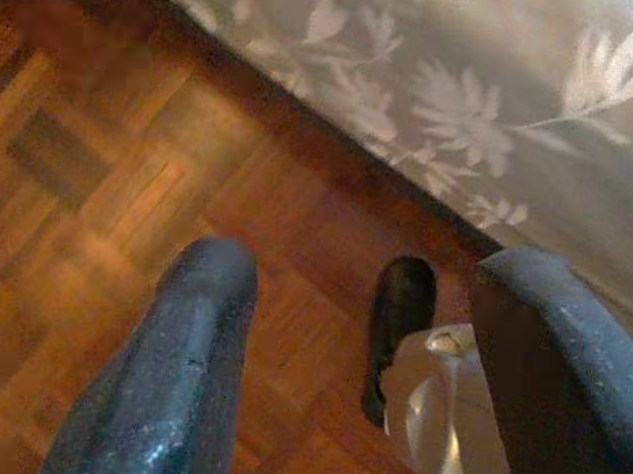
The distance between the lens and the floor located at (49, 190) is seventy-one centimetres.
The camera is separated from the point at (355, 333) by sixty-seven centimetres.
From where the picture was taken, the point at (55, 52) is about seventy-two centimetres away.
